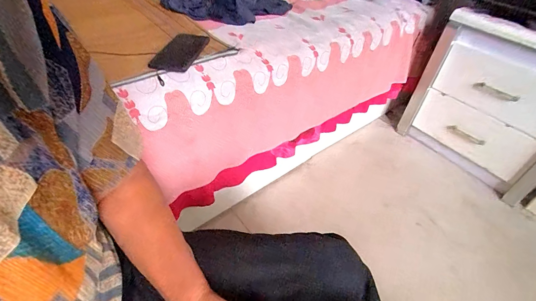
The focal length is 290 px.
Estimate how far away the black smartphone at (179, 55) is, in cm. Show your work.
Edges: (147, 65), (209, 38)
Physical span across the view ≈ 14.6 cm
Span in pixels = √((209 - 147)² + (65 - 38)²) = 68 px
Depth = focal length · physical span / span in pixels = 290 · 14.6 / 68 = 62.3 cm
